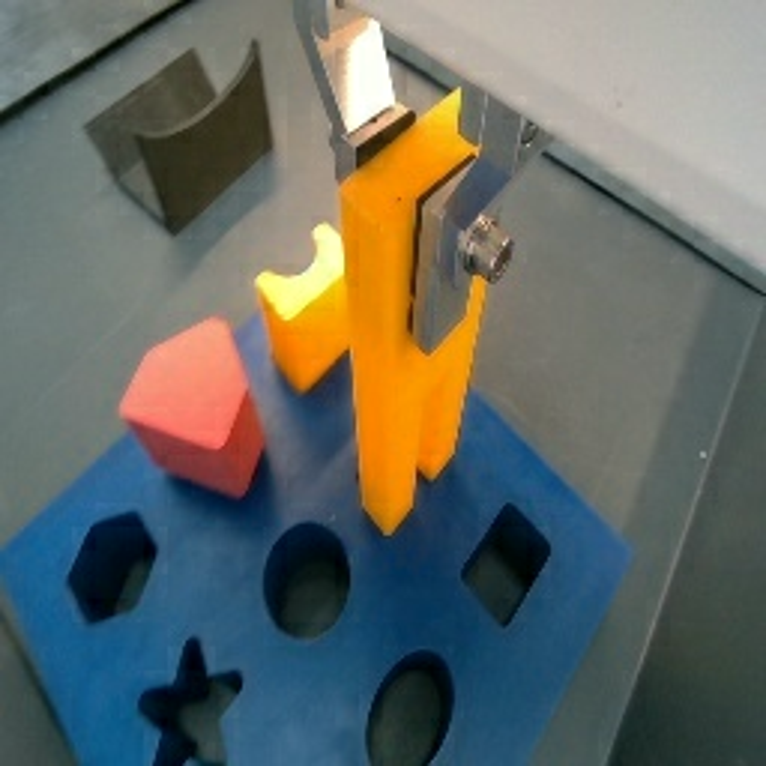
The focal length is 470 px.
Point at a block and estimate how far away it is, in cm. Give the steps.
Location: (190, 405)
Edges: (137, 436), (251, 398)
Size in pixels = sqrt((251 - 137)**2 + (436 - 398)**2) = 120 px
Physical size ~ 5.4 cm
Distance = focal length * physical size / size in pixels = 470 * 5.4 / 120 = 21.1 cm
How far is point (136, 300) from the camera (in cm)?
36.4
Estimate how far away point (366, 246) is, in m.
0.125
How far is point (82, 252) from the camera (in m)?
0.385
